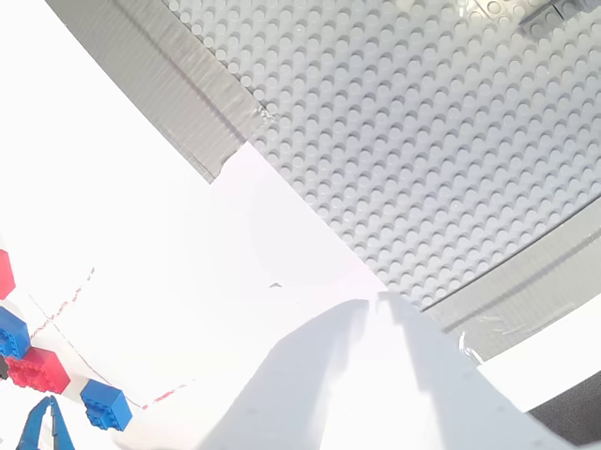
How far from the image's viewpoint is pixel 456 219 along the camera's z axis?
21.5 cm

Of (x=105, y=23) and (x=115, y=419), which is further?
(x=115, y=419)

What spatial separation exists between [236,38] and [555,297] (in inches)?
7.35

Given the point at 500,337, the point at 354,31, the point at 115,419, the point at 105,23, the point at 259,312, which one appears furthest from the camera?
the point at 115,419

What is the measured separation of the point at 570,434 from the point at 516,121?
0.209m

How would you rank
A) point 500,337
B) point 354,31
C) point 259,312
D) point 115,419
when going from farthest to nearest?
point 115,419 → point 259,312 → point 500,337 → point 354,31

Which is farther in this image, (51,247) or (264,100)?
(51,247)

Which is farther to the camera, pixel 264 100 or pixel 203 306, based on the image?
pixel 203 306

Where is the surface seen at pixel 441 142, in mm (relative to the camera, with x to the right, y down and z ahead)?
(45, -25, 203)

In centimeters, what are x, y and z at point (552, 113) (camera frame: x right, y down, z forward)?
(8.9, -3.7, 18.5)

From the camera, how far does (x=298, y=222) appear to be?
23.4 cm

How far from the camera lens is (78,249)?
0.904ft

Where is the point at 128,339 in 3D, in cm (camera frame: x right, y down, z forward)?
(-13.1, 8.8, 30.0)

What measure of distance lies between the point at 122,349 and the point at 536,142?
0.914 ft

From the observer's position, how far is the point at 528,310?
0.747 feet

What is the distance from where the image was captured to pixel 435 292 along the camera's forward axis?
23.4 centimetres

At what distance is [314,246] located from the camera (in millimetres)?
238

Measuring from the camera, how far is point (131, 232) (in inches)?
10.21

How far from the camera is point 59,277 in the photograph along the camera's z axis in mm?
292

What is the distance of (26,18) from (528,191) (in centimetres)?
27.1

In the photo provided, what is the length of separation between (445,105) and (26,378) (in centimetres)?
36.6

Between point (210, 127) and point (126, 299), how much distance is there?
0.427ft

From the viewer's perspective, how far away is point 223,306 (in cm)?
26.7
